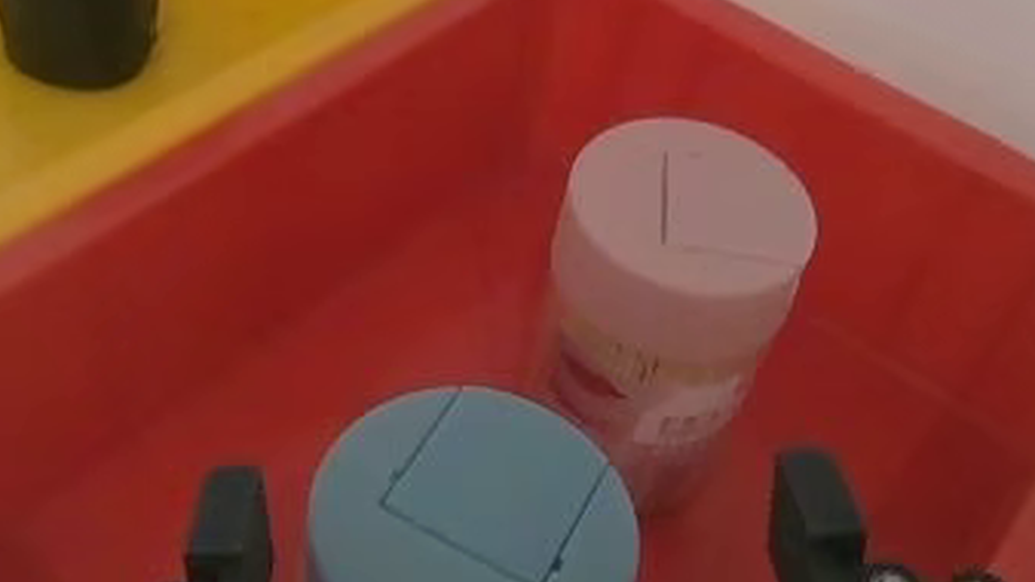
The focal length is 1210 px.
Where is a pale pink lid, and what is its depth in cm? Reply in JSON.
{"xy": [684, 243], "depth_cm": 23.6}
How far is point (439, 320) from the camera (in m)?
0.327
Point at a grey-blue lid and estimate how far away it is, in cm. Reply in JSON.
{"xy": [473, 528], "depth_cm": 17.8}
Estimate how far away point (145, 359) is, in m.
0.274
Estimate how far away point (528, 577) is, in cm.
17.3
